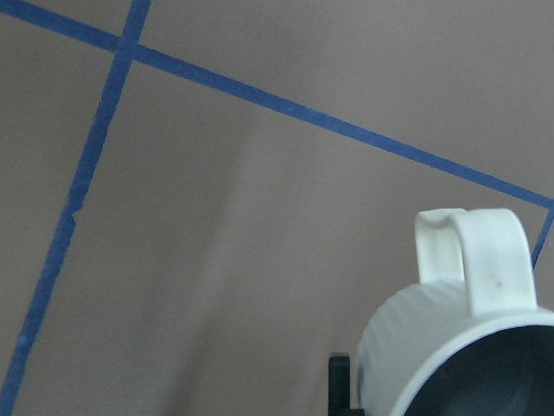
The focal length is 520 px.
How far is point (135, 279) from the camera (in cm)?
32.8
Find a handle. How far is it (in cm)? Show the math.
Pixel: (477, 248)
Edges: (469, 212), (480, 313)
Apparent span = sqrt((480 - 469)^2 + (313 - 212)^2) = 102 px
True span: about 3.0 cm
Depth = focal length * true span / apparent span = 520 * 3.0 / 102 = 15.3 cm
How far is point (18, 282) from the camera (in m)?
0.299
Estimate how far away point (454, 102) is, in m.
0.410
